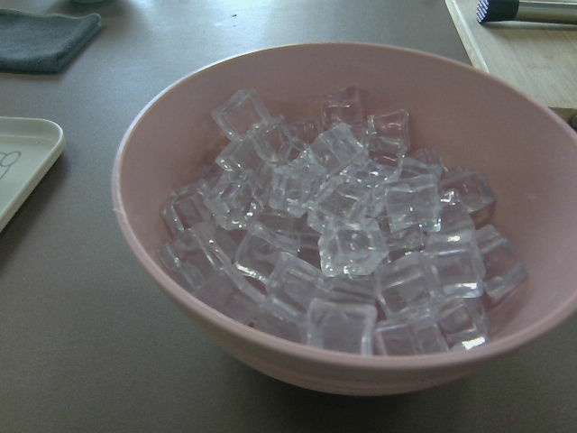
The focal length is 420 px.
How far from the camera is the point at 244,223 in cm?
20.8

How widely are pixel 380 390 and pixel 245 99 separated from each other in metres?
0.158

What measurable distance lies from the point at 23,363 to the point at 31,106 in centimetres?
25.9

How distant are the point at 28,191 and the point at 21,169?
0.035 metres

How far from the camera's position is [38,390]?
0.202 m

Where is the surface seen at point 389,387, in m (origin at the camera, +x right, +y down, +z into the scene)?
(0.032, 0.054, 0.133)

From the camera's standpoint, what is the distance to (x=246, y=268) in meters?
0.184

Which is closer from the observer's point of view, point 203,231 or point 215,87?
point 203,231

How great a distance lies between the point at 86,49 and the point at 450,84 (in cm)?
40.0

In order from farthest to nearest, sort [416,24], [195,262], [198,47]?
[416,24] > [198,47] > [195,262]

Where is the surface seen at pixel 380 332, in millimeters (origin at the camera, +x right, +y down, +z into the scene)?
(35, 44, 162)

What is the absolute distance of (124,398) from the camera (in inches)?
7.89

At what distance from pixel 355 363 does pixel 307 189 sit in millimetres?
124

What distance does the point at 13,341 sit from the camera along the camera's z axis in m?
0.220

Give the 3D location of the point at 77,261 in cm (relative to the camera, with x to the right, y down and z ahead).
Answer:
(-12.9, 2.6, 25.7)

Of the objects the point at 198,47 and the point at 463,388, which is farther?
the point at 198,47

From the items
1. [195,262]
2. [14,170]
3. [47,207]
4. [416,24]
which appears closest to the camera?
[195,262]

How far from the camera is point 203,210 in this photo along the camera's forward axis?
20.6 cm

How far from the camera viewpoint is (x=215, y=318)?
0.117 meters

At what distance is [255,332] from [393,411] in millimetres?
116

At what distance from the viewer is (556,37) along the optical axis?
446 millimetres

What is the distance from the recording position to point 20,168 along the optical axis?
312mm

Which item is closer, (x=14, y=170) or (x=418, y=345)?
(x=418, y=345)
